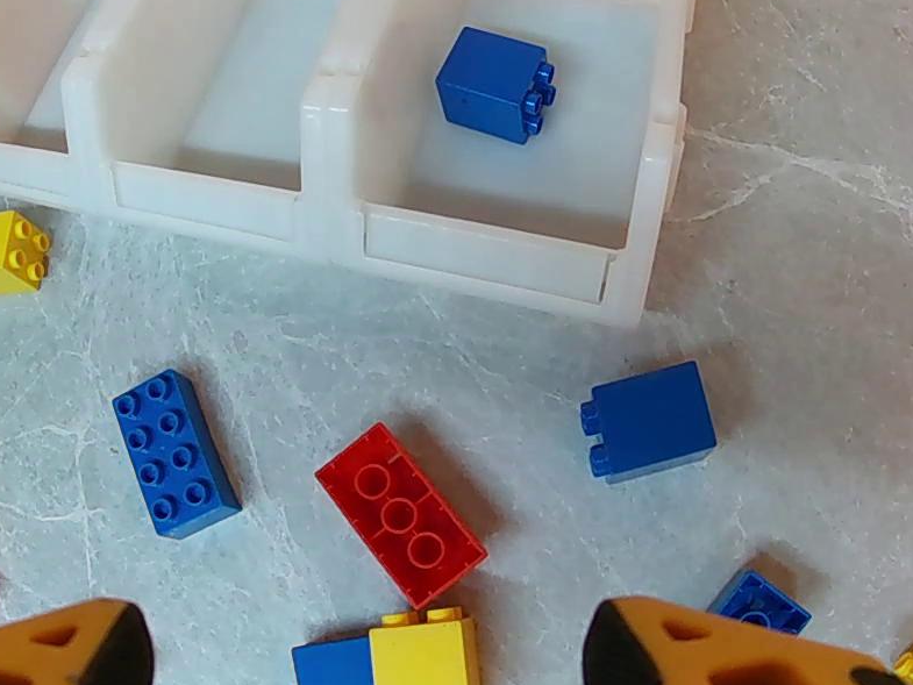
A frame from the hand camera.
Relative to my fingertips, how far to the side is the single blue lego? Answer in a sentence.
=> The lateral move that lines the hand up with the single blue lego is 5.7 cm right.
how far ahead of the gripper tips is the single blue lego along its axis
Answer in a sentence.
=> Ignoring sideways offset, the single blue lego is ahead of the fingertips along the gripper's pointing direction by 24.8 cm.
